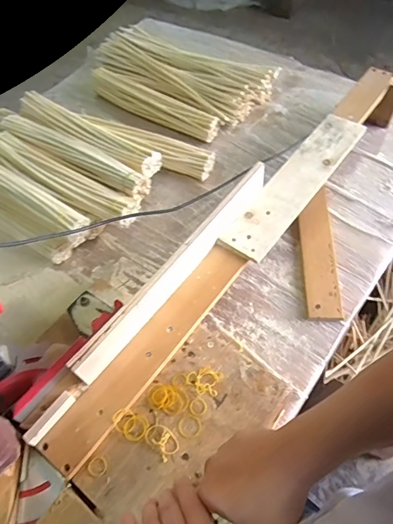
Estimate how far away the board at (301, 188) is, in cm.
70.6
